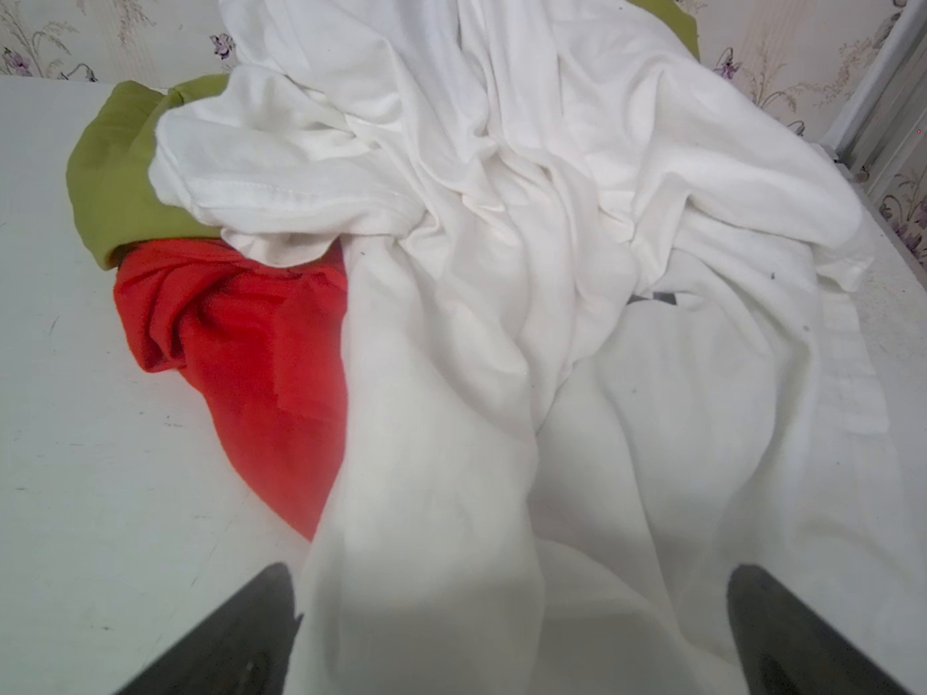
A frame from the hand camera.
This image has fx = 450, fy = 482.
1. From the camera's view, to reach the red cloth at 240,322, which way must the large white cloth at 457,112 travel horizontally? Answer in JSON.
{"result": "left"}
2. Reply with right or left: which side of the soft olive-green cloth at 121,214 is the large white cloth at 457,112 on in the image? Answer in JSON.
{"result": "right"}
3. Going by the picture alone, is the red cloth at 240,322 up or down from the soft olive-green cloth at 121,214? One word. Answer in JSON.
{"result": "down"}
4. If the robot picked up the red cloth at 240,322, which way would it have to carry it in the image to reach the large white cloth at 457,112, down or up? Answer in JSON.
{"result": "up"}
